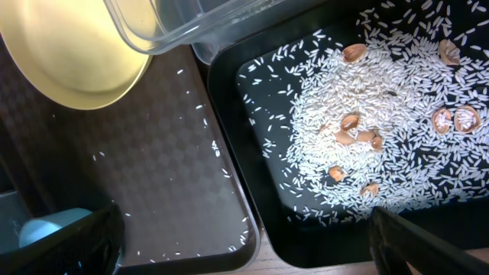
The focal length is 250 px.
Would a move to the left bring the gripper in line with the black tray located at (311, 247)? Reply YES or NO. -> NO
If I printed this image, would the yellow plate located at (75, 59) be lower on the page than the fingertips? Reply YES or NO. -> NO
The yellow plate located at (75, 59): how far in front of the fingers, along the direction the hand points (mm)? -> around 193 millimeters
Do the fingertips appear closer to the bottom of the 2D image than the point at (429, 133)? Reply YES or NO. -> YES
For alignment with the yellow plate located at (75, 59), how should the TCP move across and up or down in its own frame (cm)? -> left: 17.5 centimeters, up: 3.7 centimeters
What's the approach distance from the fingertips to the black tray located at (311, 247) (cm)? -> around 8.8 centimeters
